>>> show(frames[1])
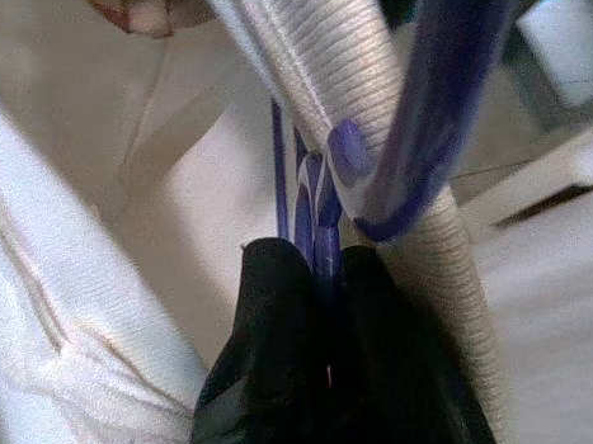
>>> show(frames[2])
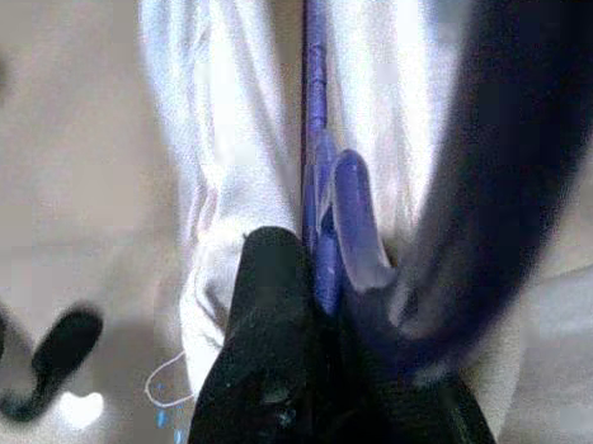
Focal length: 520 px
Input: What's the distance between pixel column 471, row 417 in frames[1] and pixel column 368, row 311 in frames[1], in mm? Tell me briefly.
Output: Roughly 19 millimeters in a straight line.
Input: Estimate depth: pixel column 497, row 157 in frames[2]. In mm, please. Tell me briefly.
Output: Depth: 73 millimeters.
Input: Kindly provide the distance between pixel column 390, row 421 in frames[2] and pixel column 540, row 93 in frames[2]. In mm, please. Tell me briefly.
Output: It's about 48 millimeters.
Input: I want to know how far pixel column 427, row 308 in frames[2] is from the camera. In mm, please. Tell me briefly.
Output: 80 millimeters, roughly.
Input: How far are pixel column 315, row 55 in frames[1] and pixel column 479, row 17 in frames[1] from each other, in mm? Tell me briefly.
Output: The distance is about 21 millimeters.
